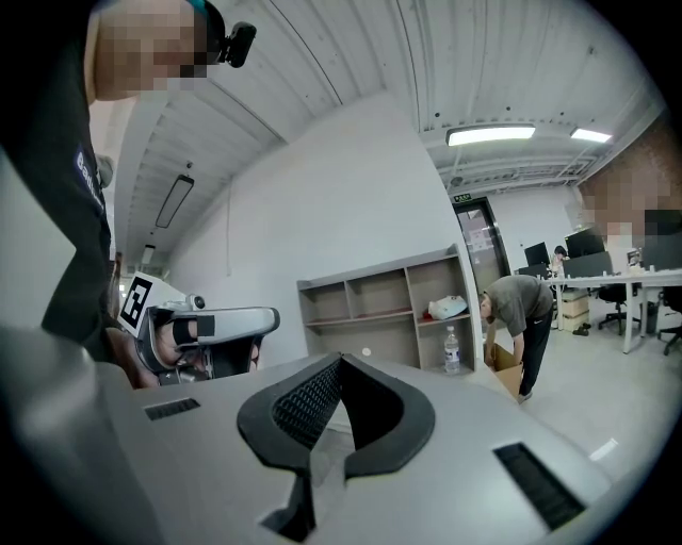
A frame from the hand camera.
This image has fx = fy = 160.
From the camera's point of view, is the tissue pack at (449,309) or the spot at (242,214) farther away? The spot at (242,214).
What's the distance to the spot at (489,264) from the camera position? About 272.2 cm.
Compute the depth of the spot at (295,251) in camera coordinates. About 111.4 cm.
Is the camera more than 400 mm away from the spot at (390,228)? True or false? True.
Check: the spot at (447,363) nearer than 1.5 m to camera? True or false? True.
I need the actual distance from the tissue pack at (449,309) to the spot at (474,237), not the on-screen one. About 341.2 cm.
